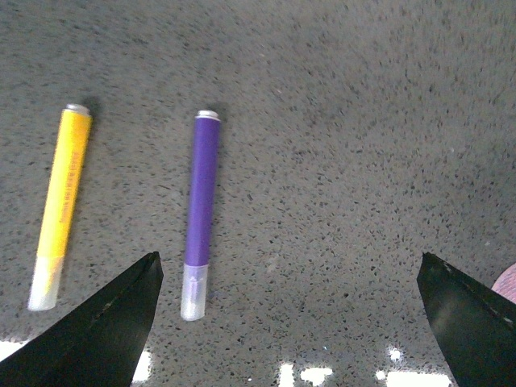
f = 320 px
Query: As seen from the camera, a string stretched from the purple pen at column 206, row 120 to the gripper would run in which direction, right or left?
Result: right
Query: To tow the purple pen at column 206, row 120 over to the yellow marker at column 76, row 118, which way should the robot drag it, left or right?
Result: left
